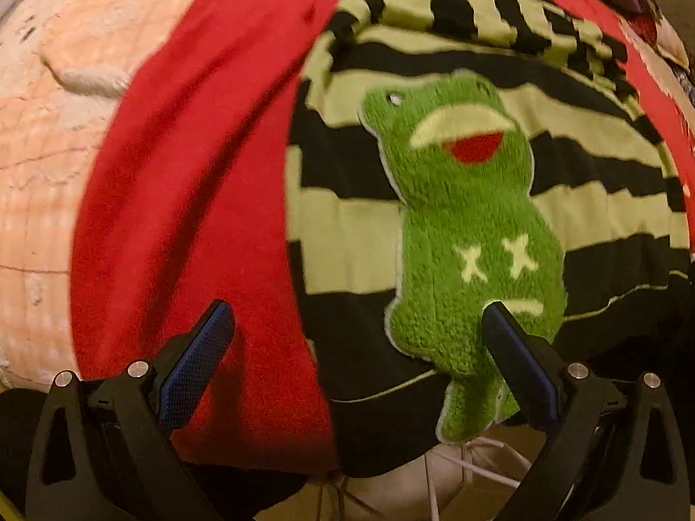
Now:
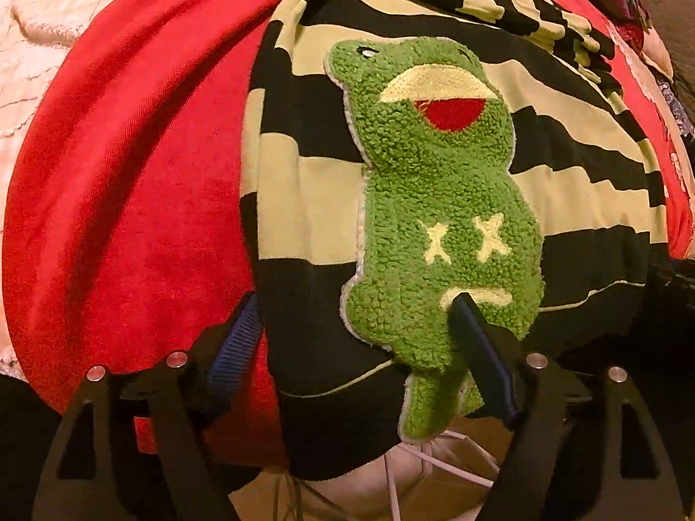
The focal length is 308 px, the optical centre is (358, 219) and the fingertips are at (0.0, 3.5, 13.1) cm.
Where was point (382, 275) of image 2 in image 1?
[417, 297]
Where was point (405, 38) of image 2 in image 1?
[427, 77]
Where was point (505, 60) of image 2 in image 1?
[521, 84]
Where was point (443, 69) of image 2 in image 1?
[464, 108]
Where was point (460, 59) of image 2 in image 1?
[478, 94]
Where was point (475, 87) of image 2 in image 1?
[493, 121]
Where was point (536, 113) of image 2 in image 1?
[552, 136]
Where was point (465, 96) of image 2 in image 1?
[485, 130]
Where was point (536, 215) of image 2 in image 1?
[556, 233]
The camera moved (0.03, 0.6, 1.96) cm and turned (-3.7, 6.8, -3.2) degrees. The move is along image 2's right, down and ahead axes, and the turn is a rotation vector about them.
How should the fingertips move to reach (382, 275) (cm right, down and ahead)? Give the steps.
In image 1: (417, 297)
Lens distortion: small
Corrected for the turn = (417, 297) rotated by (3.7, -6.8, 3.2) degrees = (375, 277)
Shift in x = 375 - 382 = -7 px, too small to triangulate
Estimated depth: about 10.4 cm
Right of the camera = (x - centre x) * depth / focal length = (382 - 358) * 10.4 / 308 = 0.8 cm
Down from the camera = (y - centre y) * depth / focal length = (275 - 219) * 10.4 / 308 = 1.9 cm
Offset = (right, down, depth) - fingertips = (0.8, 1.9, 10.4) - (0.0, 3.5, 13.1) = (0.8, -1.6, -2.7) cm
Would closing now pinch that exact spot? no
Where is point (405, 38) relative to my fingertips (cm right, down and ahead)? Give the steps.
In image 1: (427, 77)
Lens distortion: too large to triangulate
Estimated depth: about 15.4 cm
Right of the camera: about 2.7 cm
Down from the camera: about -10.4 cm
Offset = (right, down, depth) - fingertips = (2.7, -10.4, 15.4) - (0.0, 3.5, 13.1) = (2.7, -13.9, 2.3) cm
Would closing now pinch that exact spot? no
